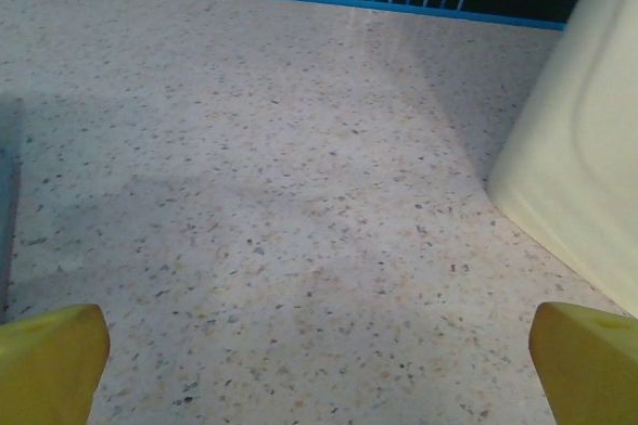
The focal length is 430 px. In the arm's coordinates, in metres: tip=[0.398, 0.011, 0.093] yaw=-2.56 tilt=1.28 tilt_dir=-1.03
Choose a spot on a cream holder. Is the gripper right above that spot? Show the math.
Cream holder: at (592, 166)
Where the gripper would land: below the image
Offset right in the image ≈ 0.123 m
Offset up in the image ≈ 0.089 m
Image right, in the arm's axes = (cos(yaw), sin(yaw)) = (cos(-2.56), sin(-2.56)) = (-0.836, -0.549)
Image up, in the arm's axes = (-sin(yaw), cos(yaw)) = (0.549, -0.836)
Move = offset right * image right + offset up * image up = 0.123 * (-0.836, -0.549) + 0.089 * (0.549, -0.836) = (-0.054, -0.142) m
Target = tip + move = (0.398, 0.011) + (-0.054, -0.142) = (0.344, -0.131) m
Distance to move = sqrt((-0.054)^2 + (-0.142)^2) = 0.152 m
Lined up (within 0.02 m)? 0.152 >= 0.02, so no
